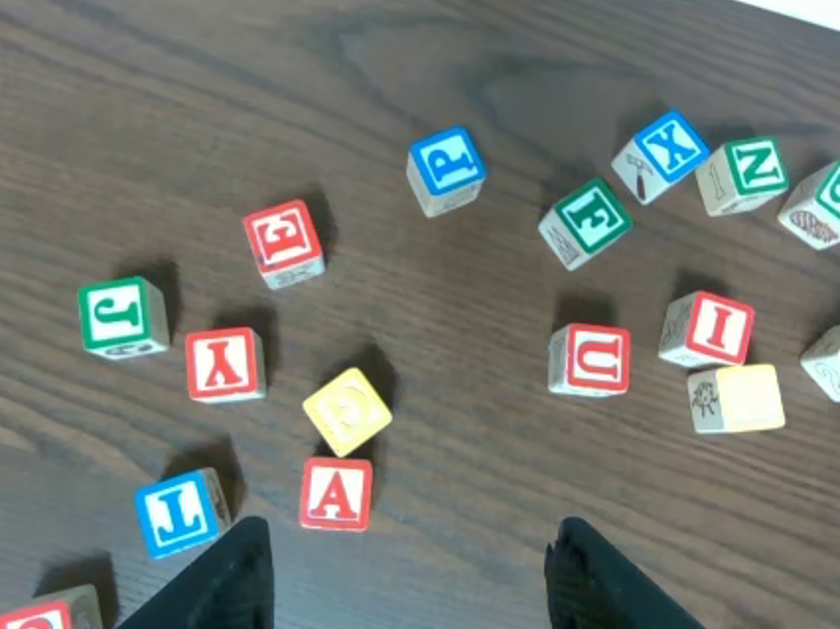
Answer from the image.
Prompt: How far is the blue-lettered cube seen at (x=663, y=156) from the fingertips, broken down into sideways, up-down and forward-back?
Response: I'd say 0.128 m to the right, 0.009 m up and 0.254 m forward.

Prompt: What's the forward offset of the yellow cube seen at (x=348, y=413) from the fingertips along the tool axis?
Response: Roughly 0.171 m.

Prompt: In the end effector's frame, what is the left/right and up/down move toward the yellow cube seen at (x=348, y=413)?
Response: To center the yellow cube seen at (x=348, y=413) on the tool axis, the gripper moves 0.026 m to the left and 0.089 m down.

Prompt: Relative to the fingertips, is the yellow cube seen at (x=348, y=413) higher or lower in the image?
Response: The yellow cube seen at (x=348, y=413) is higher in the image.

